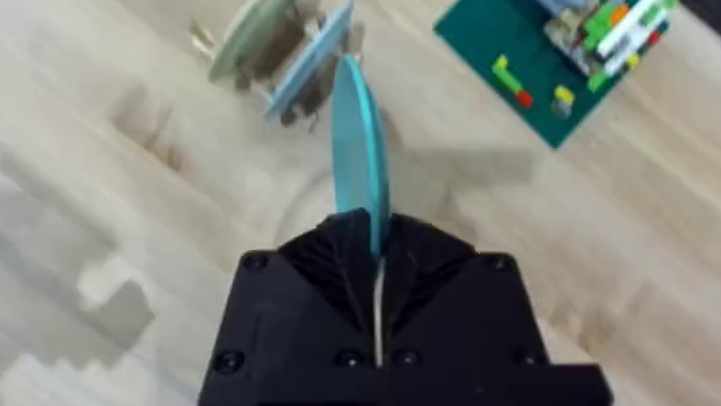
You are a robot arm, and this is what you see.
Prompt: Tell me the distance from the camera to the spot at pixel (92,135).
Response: around 44.6 centimetres

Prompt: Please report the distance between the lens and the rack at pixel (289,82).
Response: around 34.3 centimetres

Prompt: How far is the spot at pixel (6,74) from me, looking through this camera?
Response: around 44.2 centimetres

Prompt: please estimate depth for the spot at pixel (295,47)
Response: around 44.6 centimetres

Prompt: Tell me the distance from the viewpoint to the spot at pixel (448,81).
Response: around 45.1 centimetres

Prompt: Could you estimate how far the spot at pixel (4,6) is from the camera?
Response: around 43.9 centimetres

